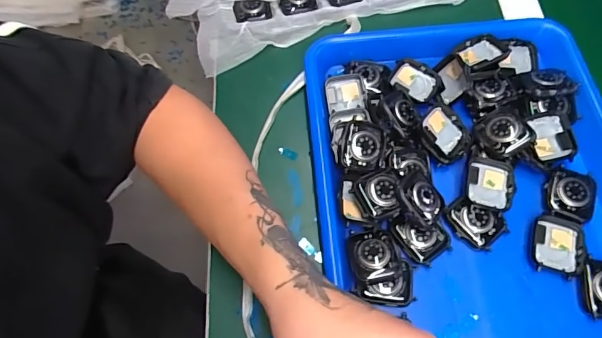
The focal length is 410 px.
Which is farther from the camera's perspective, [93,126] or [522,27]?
[522,27]

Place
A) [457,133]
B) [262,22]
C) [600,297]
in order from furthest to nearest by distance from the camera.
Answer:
[262,22] > [457,133] > [600,297]

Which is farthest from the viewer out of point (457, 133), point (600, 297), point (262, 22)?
point (262, 22)

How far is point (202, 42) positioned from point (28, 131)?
19.8 centimetres

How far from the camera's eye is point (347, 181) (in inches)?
13.23

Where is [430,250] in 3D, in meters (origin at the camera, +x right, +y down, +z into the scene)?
(0.102, 0.064, 0.319)

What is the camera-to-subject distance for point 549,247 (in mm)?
321

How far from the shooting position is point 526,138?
1.079ft

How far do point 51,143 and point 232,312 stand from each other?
0.180m

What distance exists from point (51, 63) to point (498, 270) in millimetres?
365

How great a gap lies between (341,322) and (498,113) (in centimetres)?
23.9

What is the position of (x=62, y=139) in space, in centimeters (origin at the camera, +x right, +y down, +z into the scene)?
(-16.7, -2.1, 28.5)

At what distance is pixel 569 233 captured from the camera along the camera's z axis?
0.326 m

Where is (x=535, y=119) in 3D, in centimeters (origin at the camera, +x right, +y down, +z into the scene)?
(20.1, -4.3, 34.9)

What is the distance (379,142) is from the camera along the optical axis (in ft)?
1.114

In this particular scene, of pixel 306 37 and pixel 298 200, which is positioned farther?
pixel 306 37

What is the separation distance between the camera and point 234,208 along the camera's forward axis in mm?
268

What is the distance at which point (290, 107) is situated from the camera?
0.399m

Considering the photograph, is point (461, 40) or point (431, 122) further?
point (461, 40)

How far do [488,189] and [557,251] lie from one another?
7.0 cm

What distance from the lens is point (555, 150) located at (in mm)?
345

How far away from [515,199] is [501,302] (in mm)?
85

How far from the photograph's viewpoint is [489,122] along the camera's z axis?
1.139ft
